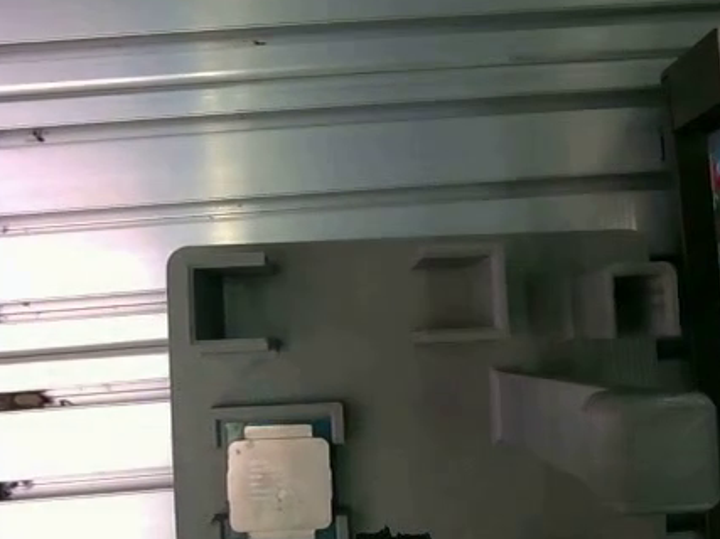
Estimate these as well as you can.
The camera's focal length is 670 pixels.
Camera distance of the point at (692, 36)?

320 mm

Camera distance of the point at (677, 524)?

297 mm

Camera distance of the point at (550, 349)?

298 mm

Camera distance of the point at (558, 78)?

316 mm

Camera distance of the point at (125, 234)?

301 mm

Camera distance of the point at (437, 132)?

311 mm

